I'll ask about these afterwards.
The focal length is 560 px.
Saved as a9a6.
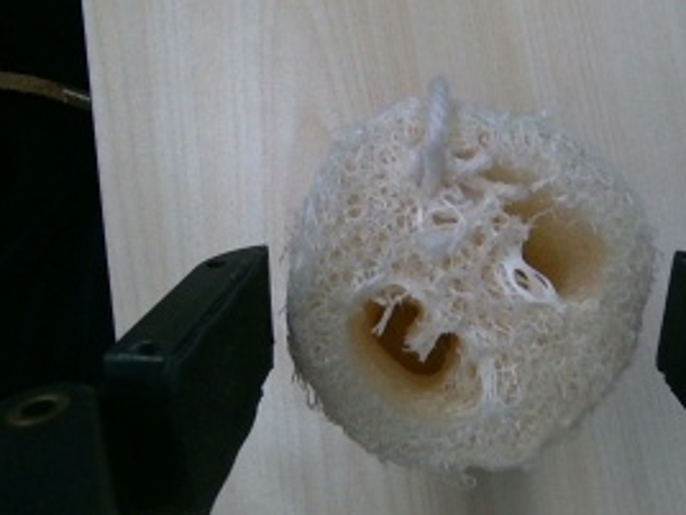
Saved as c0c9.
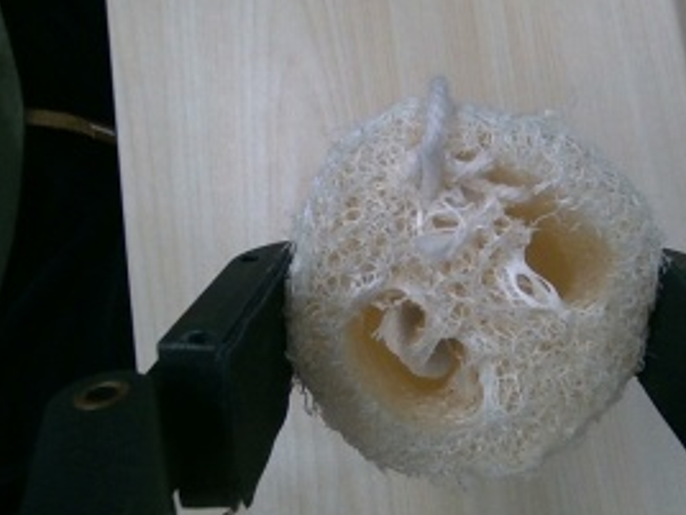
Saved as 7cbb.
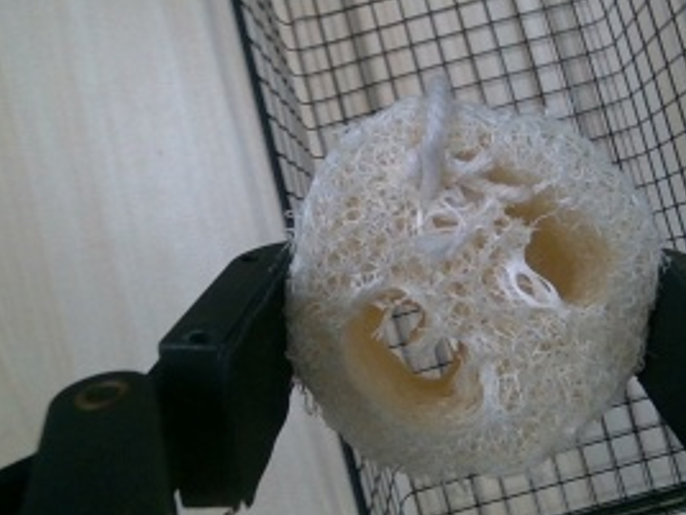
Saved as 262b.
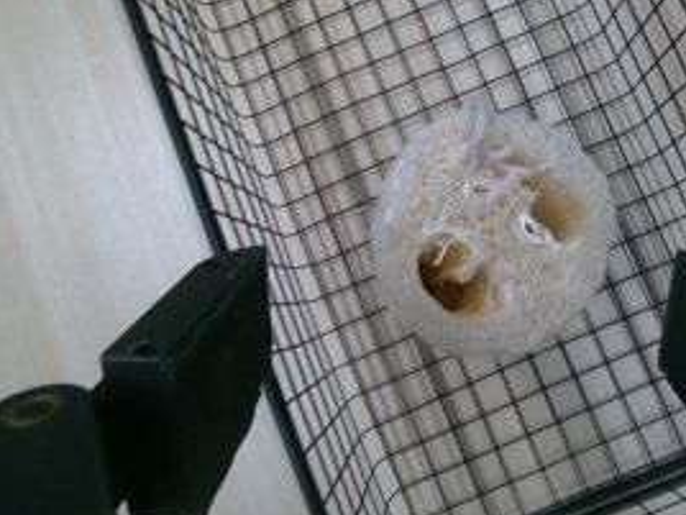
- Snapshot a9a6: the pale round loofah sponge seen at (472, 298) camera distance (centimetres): 9
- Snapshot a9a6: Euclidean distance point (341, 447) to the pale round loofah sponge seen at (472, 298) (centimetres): 9
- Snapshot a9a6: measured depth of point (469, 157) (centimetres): 9
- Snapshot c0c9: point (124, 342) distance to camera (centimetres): 31
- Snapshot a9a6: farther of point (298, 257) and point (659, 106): point (659, 106)
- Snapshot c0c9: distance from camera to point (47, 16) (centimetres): 35
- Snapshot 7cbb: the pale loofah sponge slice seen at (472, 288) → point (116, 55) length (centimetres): 25
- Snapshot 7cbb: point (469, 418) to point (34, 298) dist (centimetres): 25
